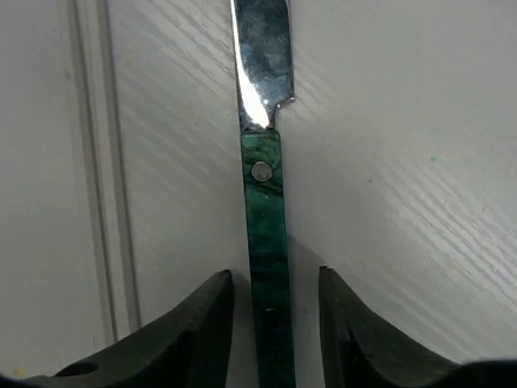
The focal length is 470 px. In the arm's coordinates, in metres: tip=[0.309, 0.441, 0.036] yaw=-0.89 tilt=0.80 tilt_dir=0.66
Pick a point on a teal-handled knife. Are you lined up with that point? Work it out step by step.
Teal-handled knife: at (263, 187)
Spot straight below the gripper: (275, 280)
Error right in the image ≈ -0.002 m
Error up in the image ≈ 0.030 m
Image right, in the arm's axes = (cos(yaw), sin(yaw)) = (cos(-0.89), sin(-0.89)) = (0.629, -0.777)
Image up, in the arm's axes = (-sin(yaw), cos(yaw)) = (0.777, 0.629)
Move = error right × image right + error up × image up = -0.002 × (0.629, -0.777) + 0.030 × (0.777, 0.629) = (0.022, 0.020) m
Goal = tip + move = (0.309, 0.441) + (0.022, 0.020) = (0.331, 0.461) m
Length of the move = √(0.022² + 0.020²) = 0.030 m
Lined up (within 0.02 m)? 0.030 ≥ 0.02, so no
